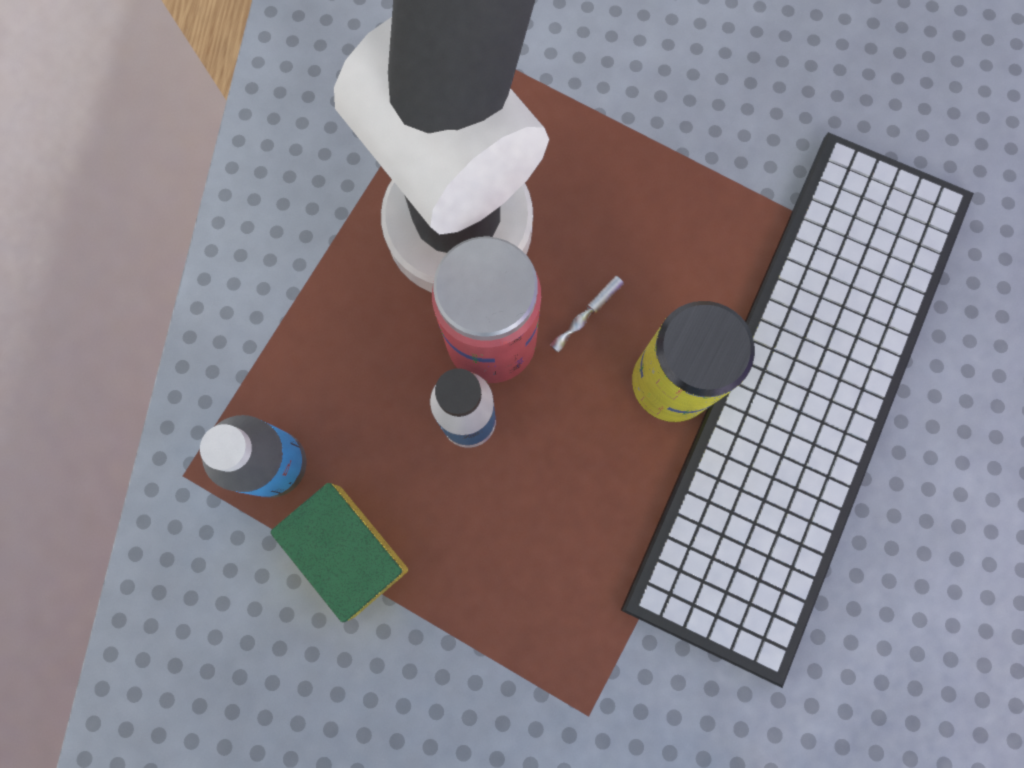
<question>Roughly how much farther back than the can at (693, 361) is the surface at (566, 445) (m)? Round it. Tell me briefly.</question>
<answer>The gap is 0.11 metres.</answer>
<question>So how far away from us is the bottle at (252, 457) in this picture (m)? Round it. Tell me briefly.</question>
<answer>Maybe 0.55 metres.</answer>
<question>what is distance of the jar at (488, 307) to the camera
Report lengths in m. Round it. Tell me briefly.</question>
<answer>Depth: 0.52 metres.</answer>
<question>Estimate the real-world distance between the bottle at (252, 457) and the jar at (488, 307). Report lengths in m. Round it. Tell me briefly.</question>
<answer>That's roughly 0.19 metres.</answer>
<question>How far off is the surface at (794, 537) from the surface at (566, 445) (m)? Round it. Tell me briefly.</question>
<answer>roughly 0.19 metres</answer>
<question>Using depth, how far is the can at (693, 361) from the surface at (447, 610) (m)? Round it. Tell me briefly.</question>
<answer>The distance is about 0.27 metres.</answer>
